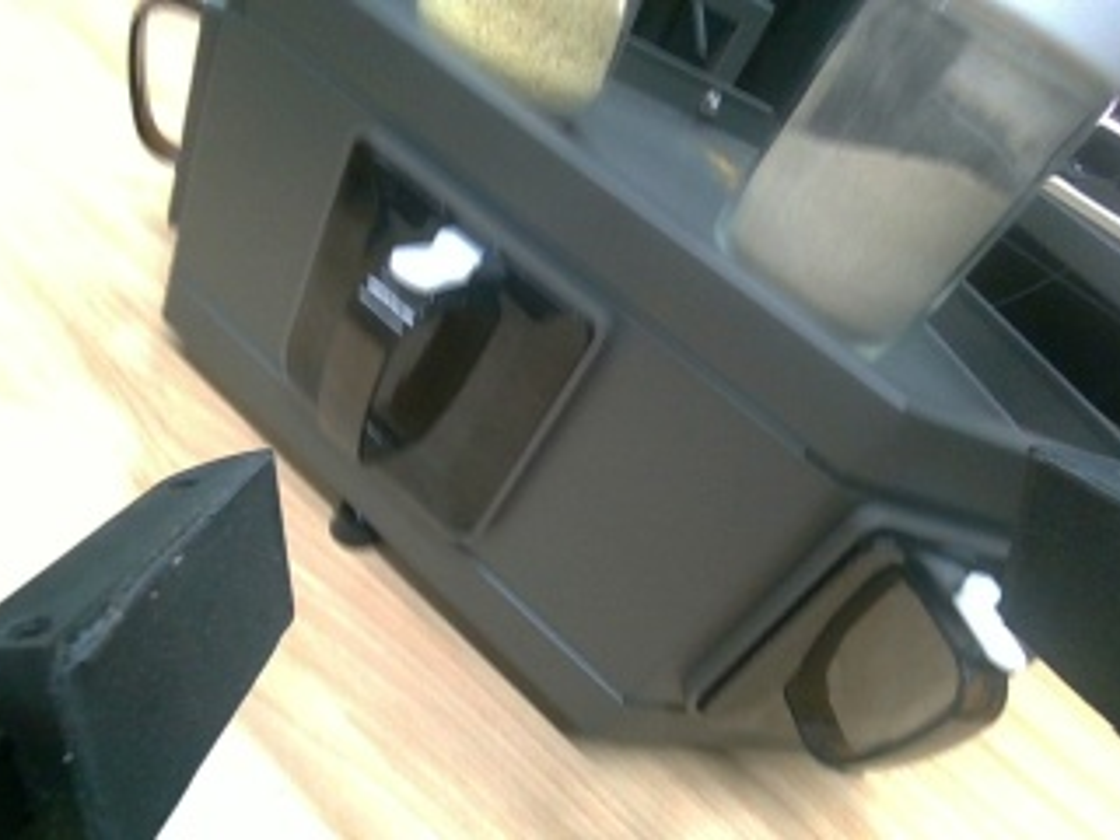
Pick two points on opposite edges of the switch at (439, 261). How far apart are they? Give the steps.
Physical span ≈ 1.7 cm
Endpoints: (396, 280), (476, 246)
Span in pixels = √((476 - 396)² + (280 - 246)²) = 87 px
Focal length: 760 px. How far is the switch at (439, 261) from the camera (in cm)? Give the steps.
Depth = focal length × physical span / span in pixels = 760 × 1.7 / 87 = 14.9 cm
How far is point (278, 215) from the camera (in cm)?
18.5
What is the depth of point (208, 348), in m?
0.213
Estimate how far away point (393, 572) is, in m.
0.197
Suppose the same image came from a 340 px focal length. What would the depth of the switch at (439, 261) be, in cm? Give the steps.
Depth = focal length × physical span / span in pixels = 340 × 1.7 / 87 = 6.6 cm
